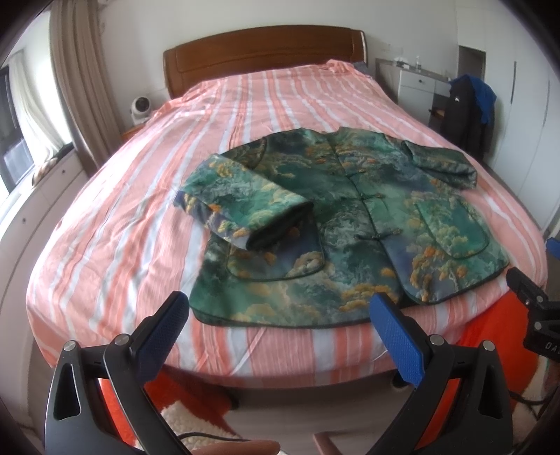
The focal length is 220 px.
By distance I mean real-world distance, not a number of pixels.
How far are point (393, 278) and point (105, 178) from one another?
1.008m

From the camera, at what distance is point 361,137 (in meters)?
0.610

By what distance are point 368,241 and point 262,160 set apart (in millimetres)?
343

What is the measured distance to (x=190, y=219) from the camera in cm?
41.1

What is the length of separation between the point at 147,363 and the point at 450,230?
45.0 cm

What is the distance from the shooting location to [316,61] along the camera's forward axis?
1480 mm

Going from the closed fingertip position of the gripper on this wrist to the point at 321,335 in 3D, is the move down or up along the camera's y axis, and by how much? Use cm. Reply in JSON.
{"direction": "down", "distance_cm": 10.3}

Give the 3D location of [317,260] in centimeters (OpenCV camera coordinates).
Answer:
(5.5, 4.2, 30.2)

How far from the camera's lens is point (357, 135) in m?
0.618

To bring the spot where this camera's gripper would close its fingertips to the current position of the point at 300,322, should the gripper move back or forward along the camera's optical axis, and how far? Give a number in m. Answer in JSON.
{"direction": "forward", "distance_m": 0.111}

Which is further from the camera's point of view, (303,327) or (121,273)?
(121,273)

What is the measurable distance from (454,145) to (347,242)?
0.776m

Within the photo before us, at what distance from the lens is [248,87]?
4.360ft

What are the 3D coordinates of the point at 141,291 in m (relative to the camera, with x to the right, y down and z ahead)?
(-0.231, 0.100, 0.300)

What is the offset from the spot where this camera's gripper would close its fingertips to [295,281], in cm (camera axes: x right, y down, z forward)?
(2.3, 3.2, 15.2)

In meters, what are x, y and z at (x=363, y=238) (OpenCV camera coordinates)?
(0.137, 0.011, 0.328)

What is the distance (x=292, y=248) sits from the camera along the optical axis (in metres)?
0.321

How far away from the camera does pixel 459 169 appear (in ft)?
1.327

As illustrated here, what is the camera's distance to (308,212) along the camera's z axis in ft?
1.213

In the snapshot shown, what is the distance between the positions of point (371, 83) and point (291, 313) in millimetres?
1924

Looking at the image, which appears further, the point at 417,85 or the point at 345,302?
the point at 417,85

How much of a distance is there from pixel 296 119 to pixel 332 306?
2.607 feet

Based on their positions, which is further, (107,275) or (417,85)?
(417,85)

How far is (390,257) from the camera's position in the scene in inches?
11.70

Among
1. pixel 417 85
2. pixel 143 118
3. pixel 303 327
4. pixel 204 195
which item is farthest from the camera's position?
pixel 143 118

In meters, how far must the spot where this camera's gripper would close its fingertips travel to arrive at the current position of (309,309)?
0.144

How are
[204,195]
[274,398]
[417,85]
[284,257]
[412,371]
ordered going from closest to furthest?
[412,371] → [284,257] → [204,195] → [274,398] → [417,85]
